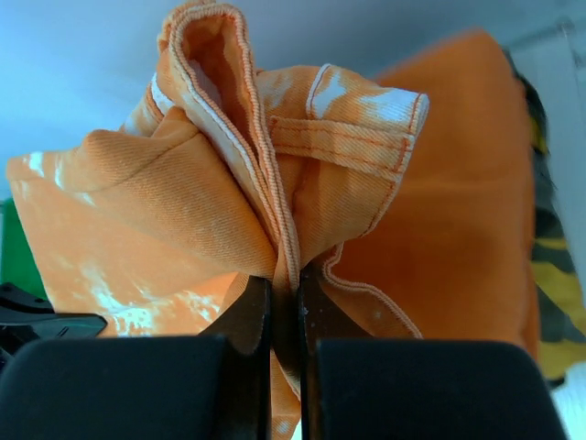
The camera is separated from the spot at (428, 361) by 3 cm.
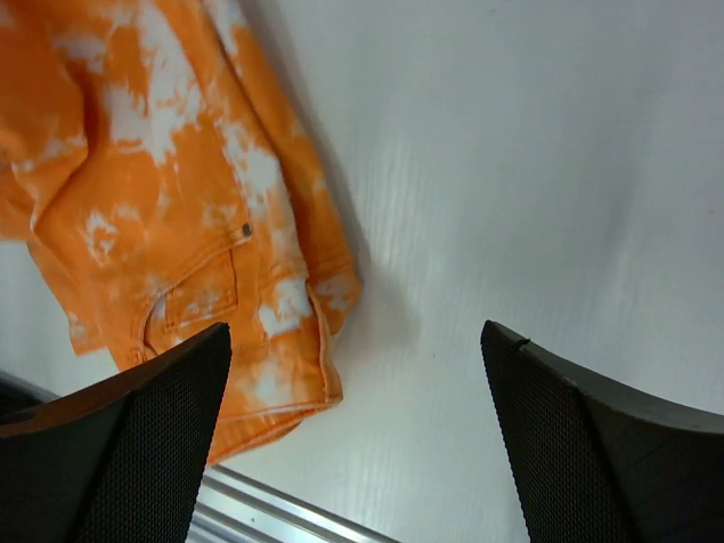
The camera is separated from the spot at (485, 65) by 22 cm.
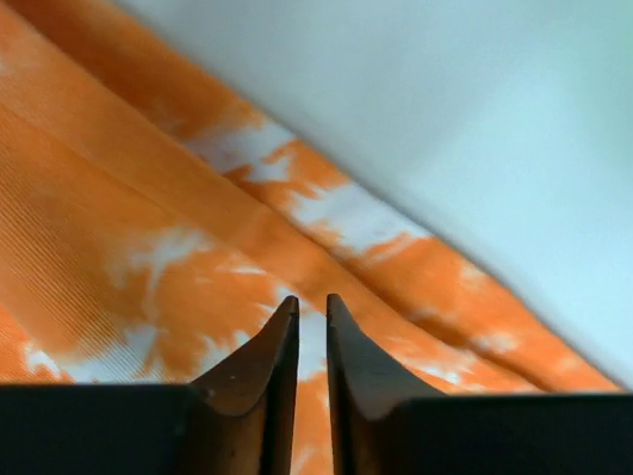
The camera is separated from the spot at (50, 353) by 15 cm.
